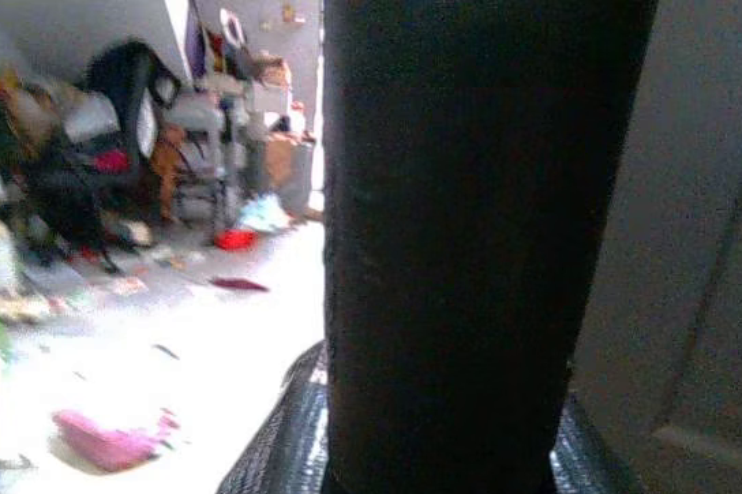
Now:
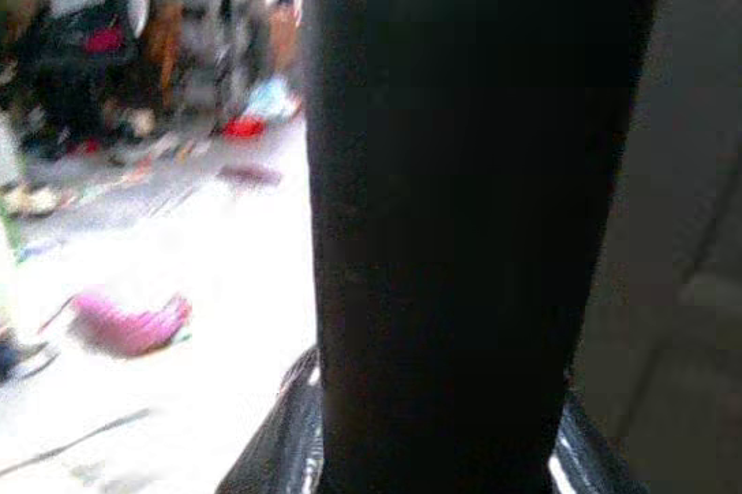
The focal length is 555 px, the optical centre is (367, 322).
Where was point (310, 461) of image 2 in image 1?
on the gripper
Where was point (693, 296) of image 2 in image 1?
[658, 438]
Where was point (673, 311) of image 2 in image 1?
[641, 451]
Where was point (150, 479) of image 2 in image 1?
out of view
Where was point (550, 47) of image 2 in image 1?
on the gripper
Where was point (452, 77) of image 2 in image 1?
on the gripper
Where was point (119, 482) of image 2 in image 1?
out of view
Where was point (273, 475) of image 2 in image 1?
on the gripper
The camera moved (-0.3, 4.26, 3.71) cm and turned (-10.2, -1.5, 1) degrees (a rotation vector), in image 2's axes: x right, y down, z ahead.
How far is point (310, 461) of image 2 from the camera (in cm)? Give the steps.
Match in image 1: it moves with the camera, so can't triangulate
Estimated depth ≈ 6.4 cm
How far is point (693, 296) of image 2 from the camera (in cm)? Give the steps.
Match in image 1: (658, 438)
Lens distortion: small
With the camera's turn undone = (658, 438) rotated by (10.2, 1.5, -1) degrees = (672, 333)
Disparity in y = 333 - 296 = 37 px
Pixels from centre = 333 - 322 = 11 px
Depth = (focal length · move down - pixels from centre · move ahead) / disparity = (555 · 4.26 - 11 · 3.71) / 37 = (2364.3 - 40.81) / 37 = 2323.49 / 37 = 62.8 cm
